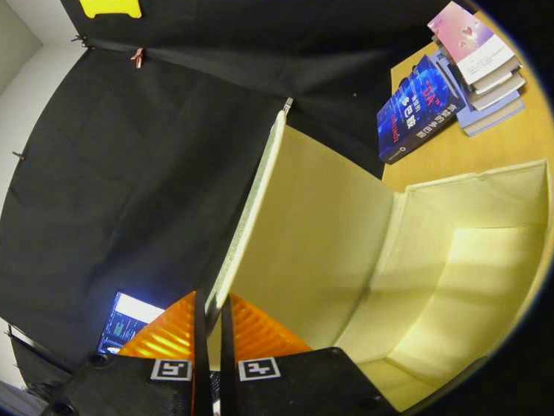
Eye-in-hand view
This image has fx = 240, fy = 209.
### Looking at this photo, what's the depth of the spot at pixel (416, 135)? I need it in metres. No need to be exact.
0.42

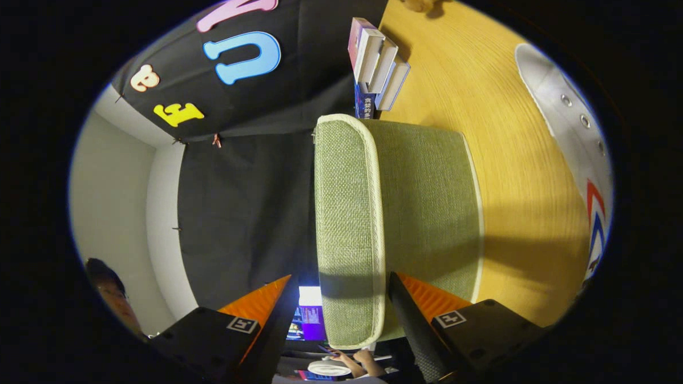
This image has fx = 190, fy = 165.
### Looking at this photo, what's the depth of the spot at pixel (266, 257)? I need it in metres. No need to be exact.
1.03

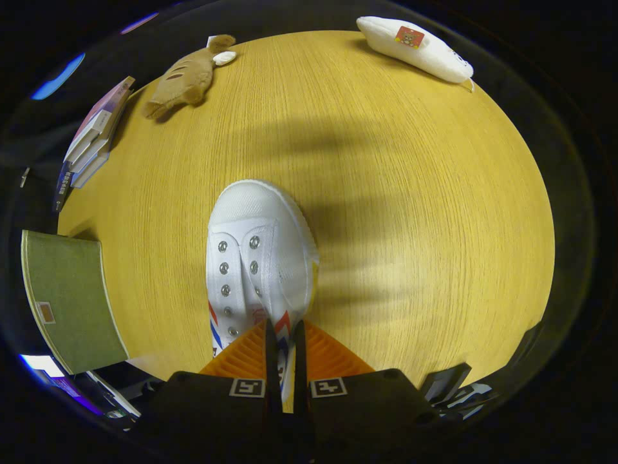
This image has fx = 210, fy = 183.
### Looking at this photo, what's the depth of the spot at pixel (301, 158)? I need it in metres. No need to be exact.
0.19

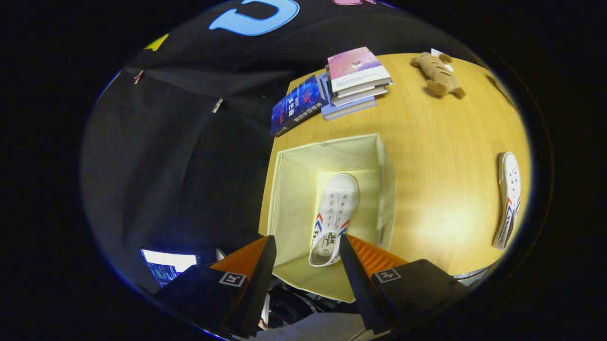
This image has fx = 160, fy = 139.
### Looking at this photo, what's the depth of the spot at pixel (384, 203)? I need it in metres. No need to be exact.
0.17

